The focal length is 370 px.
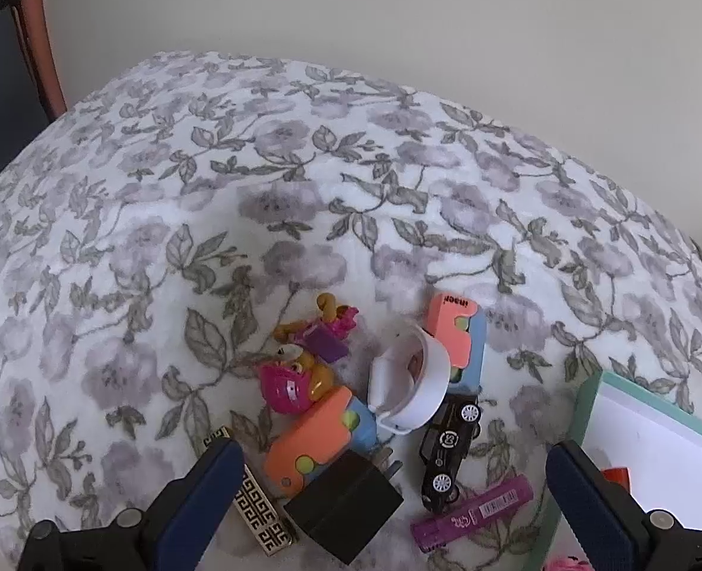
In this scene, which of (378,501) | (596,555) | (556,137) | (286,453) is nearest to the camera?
(596,555)

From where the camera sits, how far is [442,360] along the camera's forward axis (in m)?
0.194

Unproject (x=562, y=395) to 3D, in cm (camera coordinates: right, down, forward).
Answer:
(15.3, 7.7, 22.4)

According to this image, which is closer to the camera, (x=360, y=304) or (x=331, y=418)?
(x=331, y=418)

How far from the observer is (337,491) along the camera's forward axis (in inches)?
6.18

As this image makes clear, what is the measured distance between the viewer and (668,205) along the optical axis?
1.162 feet

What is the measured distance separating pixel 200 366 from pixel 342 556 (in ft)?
0.499

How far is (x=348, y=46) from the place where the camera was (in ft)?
1.503

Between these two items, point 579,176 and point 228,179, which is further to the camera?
point 579,176

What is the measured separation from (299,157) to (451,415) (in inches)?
11.05

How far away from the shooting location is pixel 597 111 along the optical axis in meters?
0.346

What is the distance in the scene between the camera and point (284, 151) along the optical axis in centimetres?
35.8

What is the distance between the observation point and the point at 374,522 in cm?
16.1

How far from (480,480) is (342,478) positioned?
93mm

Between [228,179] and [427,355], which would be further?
[228,179]

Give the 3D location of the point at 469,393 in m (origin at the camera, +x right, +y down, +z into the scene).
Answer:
(0.074, 0.067, 0.212)

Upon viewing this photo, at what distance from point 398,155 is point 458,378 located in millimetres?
240

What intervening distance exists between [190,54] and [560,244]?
704 mm

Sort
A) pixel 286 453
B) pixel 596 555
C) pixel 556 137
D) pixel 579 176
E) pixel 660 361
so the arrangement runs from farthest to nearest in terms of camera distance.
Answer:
pixel 556 137 → pixel 579 176 → pixel 660 361 → pixel 286 453 → pixel 596 555

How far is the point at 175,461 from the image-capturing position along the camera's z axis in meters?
0.195

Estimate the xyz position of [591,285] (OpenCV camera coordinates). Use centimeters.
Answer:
(21.4, -0.6, 27.7)

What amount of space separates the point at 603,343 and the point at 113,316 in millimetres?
399

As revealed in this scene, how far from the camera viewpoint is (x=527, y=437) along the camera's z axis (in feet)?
0.682
